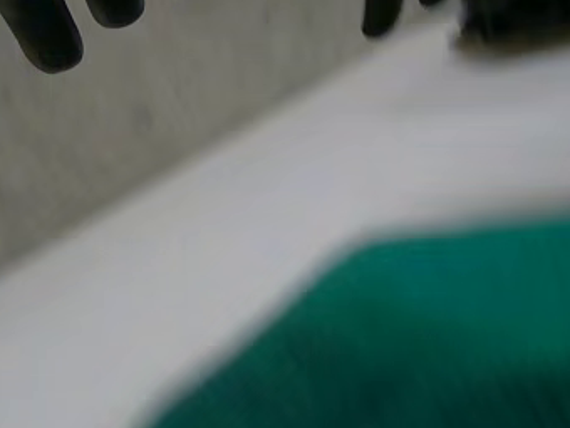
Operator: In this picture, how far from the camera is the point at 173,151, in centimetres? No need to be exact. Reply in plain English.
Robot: The point at 173,151 sits 74 cm from the camera.
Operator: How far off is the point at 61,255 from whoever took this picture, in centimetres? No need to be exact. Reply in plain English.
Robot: Seen from the camera, the point at 61,255 lies at a depth of 61 cm.
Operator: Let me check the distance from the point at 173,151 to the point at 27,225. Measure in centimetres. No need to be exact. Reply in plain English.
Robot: As the crow flies, the point at 173,151 to the point at 27,225 is 17 cm.
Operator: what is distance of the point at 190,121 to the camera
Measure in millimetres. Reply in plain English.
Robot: Along the camera's viewing axis, the point at 190,121 is 746 mm out.
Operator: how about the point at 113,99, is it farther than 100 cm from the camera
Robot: No.
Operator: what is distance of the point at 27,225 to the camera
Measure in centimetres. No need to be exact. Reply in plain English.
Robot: The point at 27,225 sits 66 cm from the camera.
